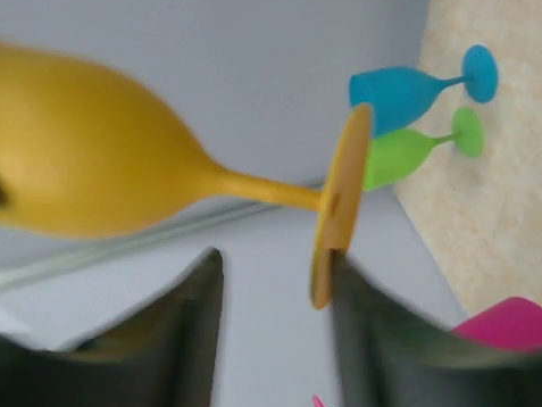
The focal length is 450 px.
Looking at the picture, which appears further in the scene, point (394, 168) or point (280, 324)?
point (280, 324)

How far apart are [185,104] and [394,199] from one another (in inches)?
19.90

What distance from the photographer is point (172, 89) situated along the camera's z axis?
684 mm

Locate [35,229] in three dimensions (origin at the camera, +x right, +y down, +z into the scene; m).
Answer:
(-0.097, 0.010, 0.183)

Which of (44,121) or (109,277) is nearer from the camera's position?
(44,121)

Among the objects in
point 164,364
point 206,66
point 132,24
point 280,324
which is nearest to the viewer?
point 164,364

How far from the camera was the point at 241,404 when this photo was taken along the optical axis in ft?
2.474

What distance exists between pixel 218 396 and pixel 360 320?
2.469 ft

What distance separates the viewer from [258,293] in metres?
0.875

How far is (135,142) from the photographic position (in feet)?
0.548

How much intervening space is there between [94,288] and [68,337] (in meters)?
0.107

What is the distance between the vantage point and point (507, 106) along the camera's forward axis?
0.537 meters

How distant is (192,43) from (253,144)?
0.251 meters

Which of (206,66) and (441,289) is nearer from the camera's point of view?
(206,66)

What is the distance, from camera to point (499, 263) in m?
0.646

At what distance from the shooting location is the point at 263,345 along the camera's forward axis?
81.3cm

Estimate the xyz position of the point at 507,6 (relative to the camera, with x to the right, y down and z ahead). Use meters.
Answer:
(0.266, -0.222, 0.492)

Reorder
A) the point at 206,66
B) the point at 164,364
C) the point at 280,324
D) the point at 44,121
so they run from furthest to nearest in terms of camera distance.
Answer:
the point at 280,324 > the point at 206,66 > the point at 44,121 > the point at 164,364

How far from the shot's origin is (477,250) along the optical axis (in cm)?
69.7

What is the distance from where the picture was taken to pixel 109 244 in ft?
3.107

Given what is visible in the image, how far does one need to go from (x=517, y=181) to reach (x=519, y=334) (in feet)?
1.076

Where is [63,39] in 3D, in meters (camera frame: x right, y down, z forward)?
(-0.268, -0.212, 0.570)

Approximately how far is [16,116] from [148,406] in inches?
5.58
